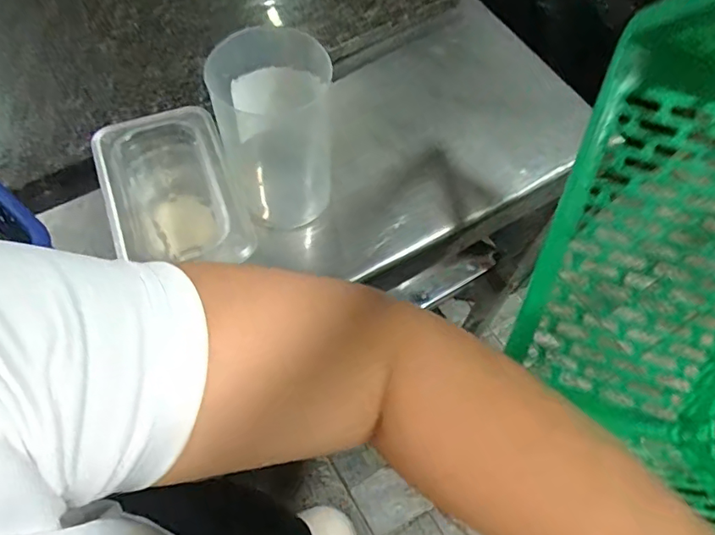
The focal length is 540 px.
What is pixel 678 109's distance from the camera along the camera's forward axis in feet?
1.362

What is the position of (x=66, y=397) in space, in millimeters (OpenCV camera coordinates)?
(-83, 37, 154)

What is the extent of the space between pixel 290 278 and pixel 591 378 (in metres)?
0.350

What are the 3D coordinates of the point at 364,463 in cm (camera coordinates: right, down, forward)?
(1.7, 46.0, 127.3)

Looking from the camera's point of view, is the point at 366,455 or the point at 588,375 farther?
the point at 366,455

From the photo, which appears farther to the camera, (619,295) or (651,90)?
(619,295)

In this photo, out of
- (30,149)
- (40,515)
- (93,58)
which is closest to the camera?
(40,515)

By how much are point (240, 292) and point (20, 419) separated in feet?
0.302

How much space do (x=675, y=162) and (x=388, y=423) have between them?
0.342 meters

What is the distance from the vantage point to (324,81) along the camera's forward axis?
512 mm

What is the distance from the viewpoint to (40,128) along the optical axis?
579mm

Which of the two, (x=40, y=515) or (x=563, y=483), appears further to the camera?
(x=563, y=483)

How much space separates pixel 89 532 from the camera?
0.540 feet

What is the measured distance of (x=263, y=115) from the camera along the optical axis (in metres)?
0.538

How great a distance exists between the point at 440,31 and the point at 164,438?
0.693m

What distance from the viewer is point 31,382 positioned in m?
0.146

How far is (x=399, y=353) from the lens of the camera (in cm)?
23.3

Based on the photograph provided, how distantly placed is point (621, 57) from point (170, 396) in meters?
0.411

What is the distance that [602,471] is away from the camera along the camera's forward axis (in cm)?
21.4

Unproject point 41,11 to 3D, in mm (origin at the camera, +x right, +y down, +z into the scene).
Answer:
(-383, -311, 659)

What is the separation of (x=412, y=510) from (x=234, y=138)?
1.041 metres

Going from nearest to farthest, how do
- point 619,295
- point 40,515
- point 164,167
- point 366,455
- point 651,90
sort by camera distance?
point 40,515 < point 651,90 < point 619,295 < point 164,167 < point 366,455

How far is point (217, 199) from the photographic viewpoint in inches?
17.50
